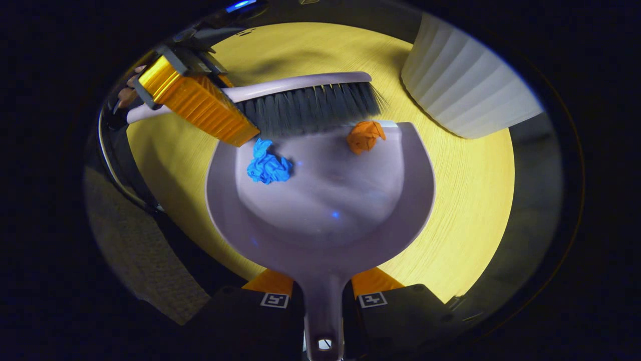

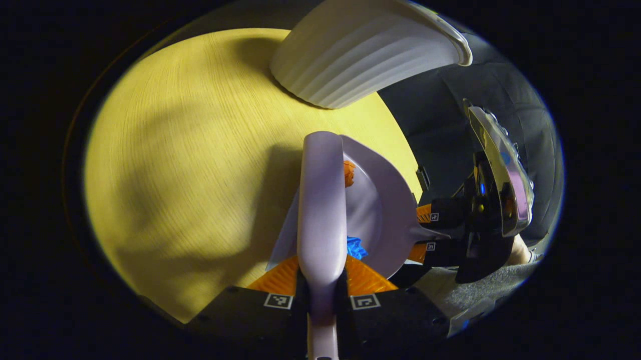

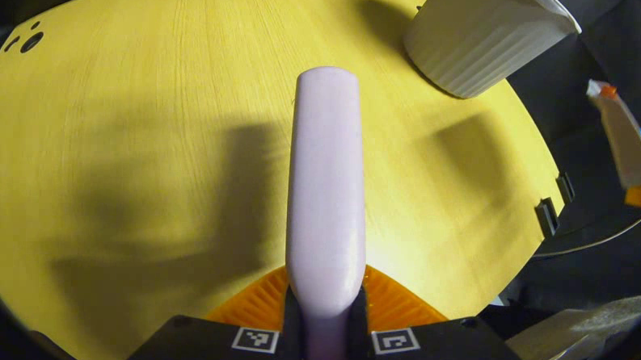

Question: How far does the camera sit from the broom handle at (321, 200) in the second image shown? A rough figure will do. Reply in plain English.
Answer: Looks like 120 mm.

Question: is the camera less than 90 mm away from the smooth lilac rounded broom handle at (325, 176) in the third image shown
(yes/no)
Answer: no

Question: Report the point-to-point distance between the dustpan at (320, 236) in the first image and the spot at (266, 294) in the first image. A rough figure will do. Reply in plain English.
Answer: Just about 88 mm.

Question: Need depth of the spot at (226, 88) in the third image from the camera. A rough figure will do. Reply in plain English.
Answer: It's about 233 mm away.

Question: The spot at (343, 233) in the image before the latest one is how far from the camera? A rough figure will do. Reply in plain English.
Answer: It's about 111 mm away.

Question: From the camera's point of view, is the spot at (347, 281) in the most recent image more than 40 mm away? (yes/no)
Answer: yes

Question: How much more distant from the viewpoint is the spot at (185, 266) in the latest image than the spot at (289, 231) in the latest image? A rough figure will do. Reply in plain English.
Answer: 66 mm behind.

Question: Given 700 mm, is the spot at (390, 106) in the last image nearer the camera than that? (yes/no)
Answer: yes

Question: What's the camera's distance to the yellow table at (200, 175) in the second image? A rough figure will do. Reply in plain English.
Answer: Roughly 136 mm from the viewpoint.

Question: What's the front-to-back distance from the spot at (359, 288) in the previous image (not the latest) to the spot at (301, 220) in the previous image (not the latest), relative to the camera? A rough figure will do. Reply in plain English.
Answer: Estimated 32 mm.

